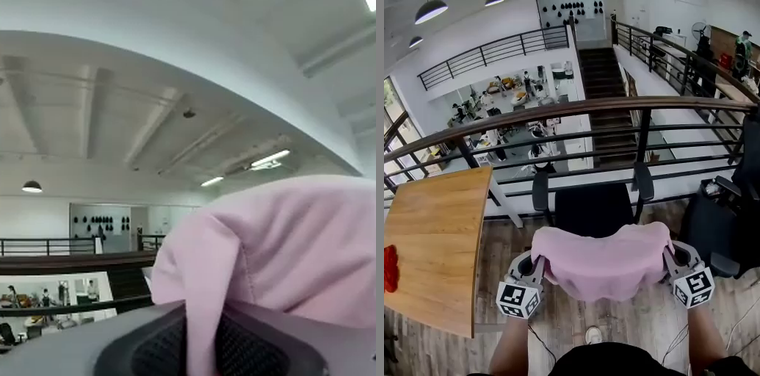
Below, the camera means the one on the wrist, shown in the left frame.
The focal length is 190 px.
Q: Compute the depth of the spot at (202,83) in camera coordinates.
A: approximately 1.43 metres
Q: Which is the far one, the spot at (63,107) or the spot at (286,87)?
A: the spot at (63,107)
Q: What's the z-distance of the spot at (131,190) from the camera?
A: approximately 6.88 metres
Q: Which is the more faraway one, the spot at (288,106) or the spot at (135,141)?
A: the spot at (135,141)
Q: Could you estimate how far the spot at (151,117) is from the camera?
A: approximately 4.49 metres
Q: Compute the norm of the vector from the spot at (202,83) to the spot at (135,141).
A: approximately 4.49 metres
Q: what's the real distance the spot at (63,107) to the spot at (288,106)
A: approximately 4.43 metres
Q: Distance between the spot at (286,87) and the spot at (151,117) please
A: approximately 3.18 metres
